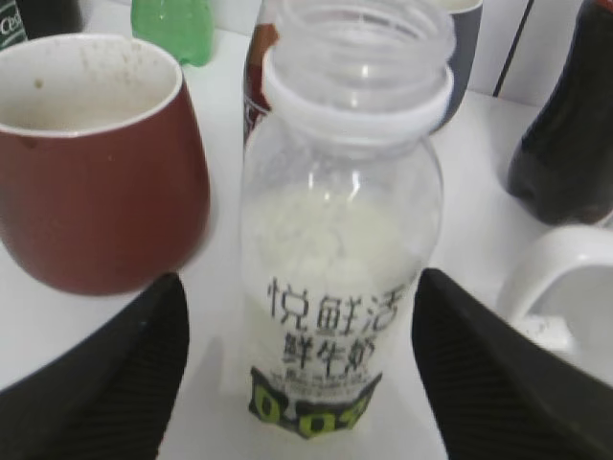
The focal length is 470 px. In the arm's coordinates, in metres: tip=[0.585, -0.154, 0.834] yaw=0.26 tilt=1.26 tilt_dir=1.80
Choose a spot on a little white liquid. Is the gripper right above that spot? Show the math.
Little white liquid: pixel (330, 268)
Spot straight below the gripper: (304, 311)
Gap right in the picture ≈ 0.005 m
Gap up in the picture ≈ -0.001 m
Picture right, in the arm's axes = (cos(yaw), sin(yaw)) = (cos(0.26), sin(0.26)) = (0.966, 0.257)
Picture up, in the arm's axes = (-sin(yaw), cos(yaw)) = (-0.257, 0.966)
Move = gap right × picture right + gap up × picture up = 0.005 × (0.966, 0.257) + (-0.001) × (-0.257, 0.966) = (0.005, 0.000) m
Goal = tip + move = (0.585, -0.154) + (0.005, 0.000) = (0.590, -0.154) m
Length of the move = √(0.005² + 0.000²) = 0.005 m
Lined up (within 0.02 m)? 0.005 < 0.02, so yes
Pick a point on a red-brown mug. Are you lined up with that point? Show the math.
Red-brown mug: pixel (105, 196)
Spot straight below the gripper: (304, 311)
Gap right in the picture ≈ -0.067 m
Gap up in the picture ≈ 0.055 m
Picture right, in the arm's axes = (cos(yaw), sin(yaw)) = (cos(0.26), sin(0.26)) = (0.966, 0.257)
Picture up, in the arm's axes = (-sin(yaw), cos(yaw)) = (-0.257, 0.966)
Move = gap right × picture right + gap up × picture up = -0.067 × (0.966, 0.257) + 0.055 × (-0.257, 0.966) = (-0.079, 0.036) m
Goal = tip + move = (0.585, -0.154) + (-0.079, 0.036) = (0.506, -0.118) m
Length of the move = √((-0.079)² + 0.036²) = 0.087 m
Lined up (within 0.02 m)? 0.087 ≥ 0.02, so no
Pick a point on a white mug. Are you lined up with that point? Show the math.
White mug: pixel (569, 323)
Spot straight below the gripper: (304, 311)
Gap right in the picture ≈ 0.104 m
Gap up in the picture ≈ 0.029 m (as if seen from straight overhead; perspective puts the point's pixel below the landing spot)
Picture right, in the arm's axes = (cos(yaw), sin(yaw)) = (cos(0.26), sin(0.26)) = (0.966, 0.257)
Picture up, in the arm's axes = (-sin(yaw), cos(yaw)) = (-0.257, 0.966)
Move = gap right × picture right + gap up × picture up = 0.104 × (0.966, 0.257) + 0.029 × (-0.257, 0.966) = (0.093, 0.055) m
Goal = tip + move = (0.585, -0.154) + (0.093, 0.055) = (0.678, -0.099) m
Length of the move = √(0.093² + 0.055²) = 0.108 m
Lined up (within 0.02 m)? 0.108 ≥ 0.02, so no
